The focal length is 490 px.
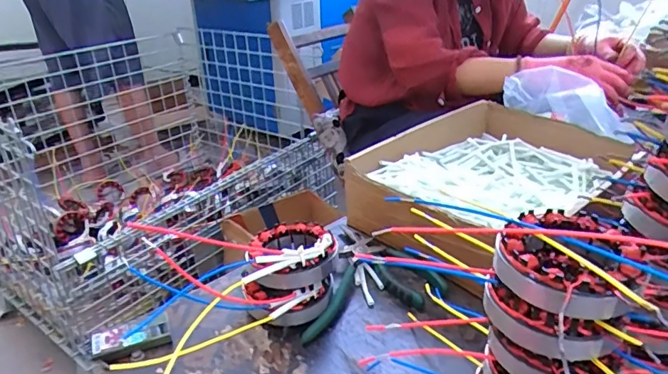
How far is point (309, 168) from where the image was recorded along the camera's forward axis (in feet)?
4.516

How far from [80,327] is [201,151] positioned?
35.35 inches

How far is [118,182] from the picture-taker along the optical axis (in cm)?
154.6

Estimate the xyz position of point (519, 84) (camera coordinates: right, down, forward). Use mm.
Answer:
(276, -152, 734)

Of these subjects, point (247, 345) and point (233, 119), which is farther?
point (233, 119)

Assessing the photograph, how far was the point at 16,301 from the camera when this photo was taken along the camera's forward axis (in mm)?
1189

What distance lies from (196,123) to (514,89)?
135.2cm

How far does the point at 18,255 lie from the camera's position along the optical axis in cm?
115.1

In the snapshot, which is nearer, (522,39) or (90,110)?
(522,39)

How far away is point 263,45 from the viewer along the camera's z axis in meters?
1.457

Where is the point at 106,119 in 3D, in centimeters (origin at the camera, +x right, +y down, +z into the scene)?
(-76.9, -23.0, 167.9)

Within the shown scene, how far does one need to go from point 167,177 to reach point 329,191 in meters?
0.630

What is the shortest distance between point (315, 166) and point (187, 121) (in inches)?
26.84

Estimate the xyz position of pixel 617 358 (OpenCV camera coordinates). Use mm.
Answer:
(178, 108, 310)

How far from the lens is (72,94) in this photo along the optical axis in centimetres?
153.8

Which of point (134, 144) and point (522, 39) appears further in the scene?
point (134, 144)

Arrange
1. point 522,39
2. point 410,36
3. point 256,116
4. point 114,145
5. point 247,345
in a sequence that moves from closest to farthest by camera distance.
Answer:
point 247,345
point 410,36
point 522,39
point 256,116
point 114,145

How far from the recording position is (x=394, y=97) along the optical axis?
107.0cm

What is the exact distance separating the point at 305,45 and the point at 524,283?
41.81 inches

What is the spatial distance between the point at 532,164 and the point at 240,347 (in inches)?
18.29

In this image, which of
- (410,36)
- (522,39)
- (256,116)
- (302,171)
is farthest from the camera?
(256,116)

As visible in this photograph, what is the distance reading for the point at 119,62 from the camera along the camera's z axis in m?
1.591

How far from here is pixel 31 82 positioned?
1.659m
